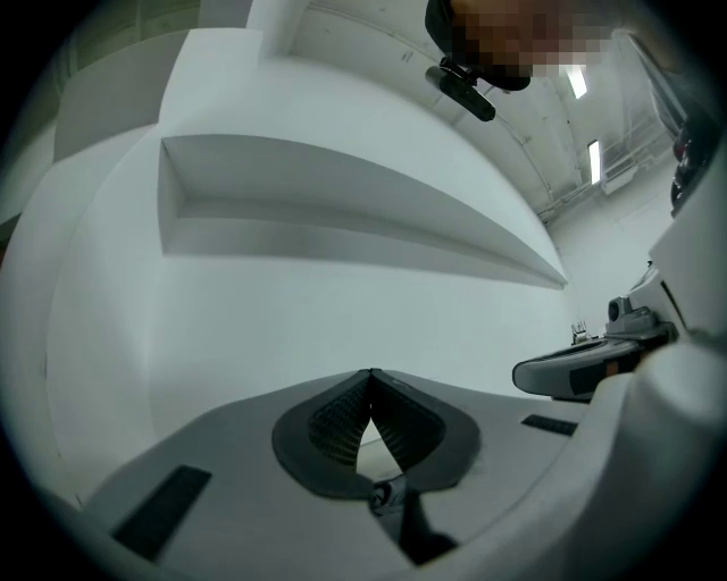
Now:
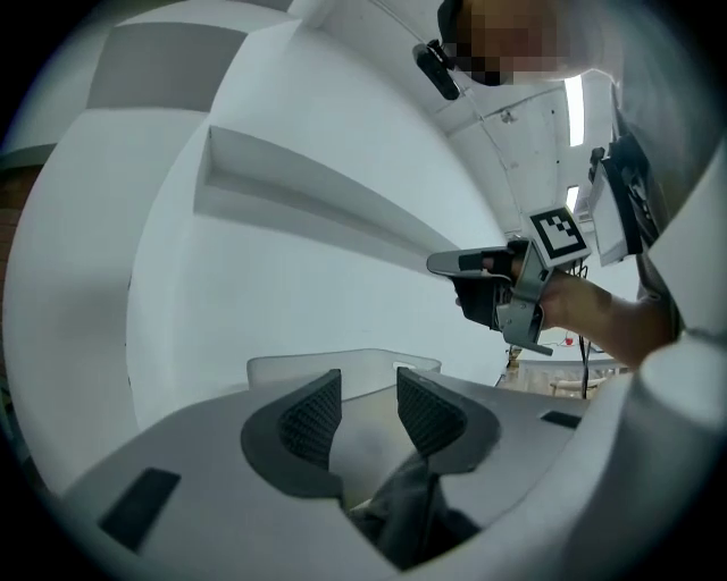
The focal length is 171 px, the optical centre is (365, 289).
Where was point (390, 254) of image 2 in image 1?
[440, 262]
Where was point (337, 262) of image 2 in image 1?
[374, 288]
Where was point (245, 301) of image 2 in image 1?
[241, 373]
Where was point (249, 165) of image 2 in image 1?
[224, 178]
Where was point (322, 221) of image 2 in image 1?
[340, 234]
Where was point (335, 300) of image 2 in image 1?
[382, 345]
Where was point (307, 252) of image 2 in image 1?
[326, 281]
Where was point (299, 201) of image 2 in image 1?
[303, 213]
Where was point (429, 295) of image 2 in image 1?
[496, 305]
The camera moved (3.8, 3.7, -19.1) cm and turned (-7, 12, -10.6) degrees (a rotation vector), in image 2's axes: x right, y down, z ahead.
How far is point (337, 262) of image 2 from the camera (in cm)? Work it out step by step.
Same point in image 1: (374, 288)
Lens distortion: small
Without the rotation = (374, 288) rotated by (7, -12, 10.6) degrees = (340, 265)
Disparity in x = 340 - 337 = 3 px, too small to triangulate
Depth by eye: about 56.8 cm
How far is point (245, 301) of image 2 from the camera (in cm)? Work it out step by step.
Same point in image 1: (241, 373)
Lens distortion: too large to triangulate
Depth by eye: about 38.0 cm
